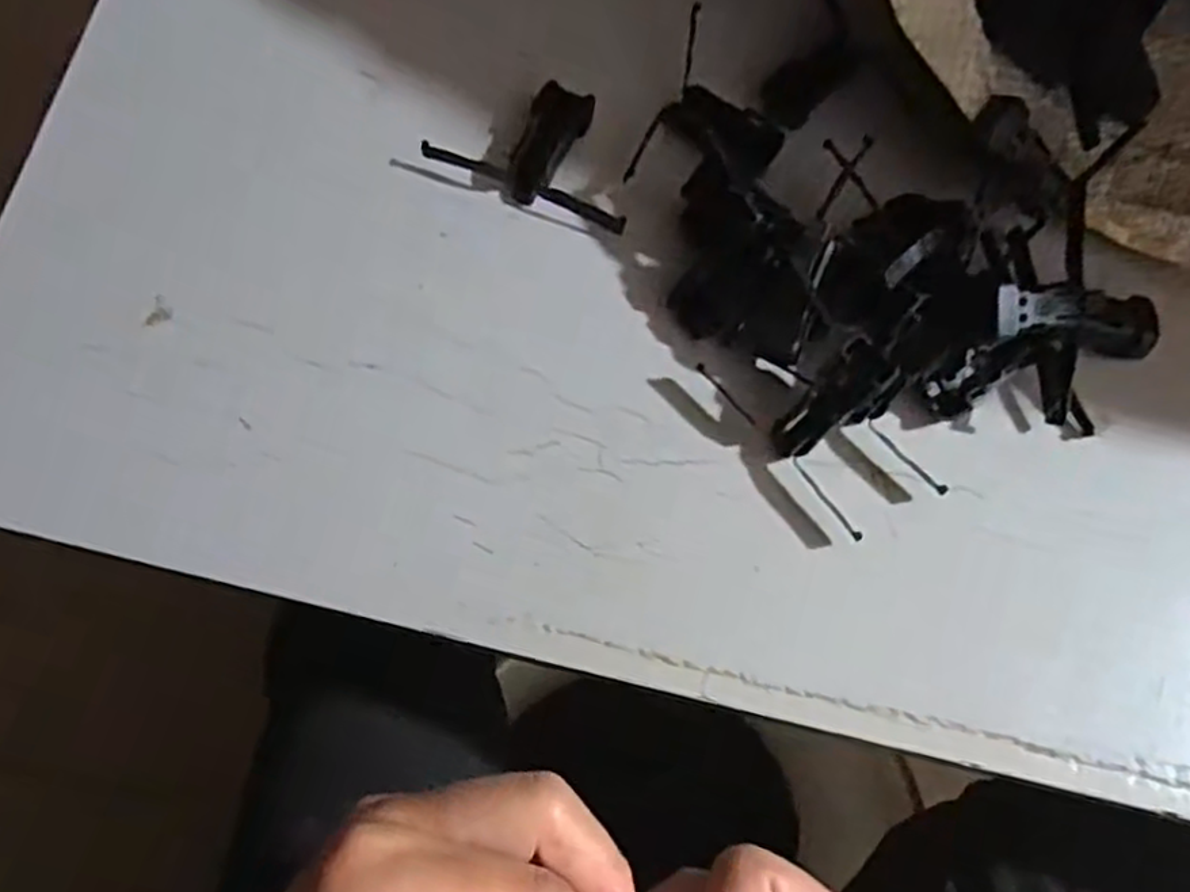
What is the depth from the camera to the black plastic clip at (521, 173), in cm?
34.9
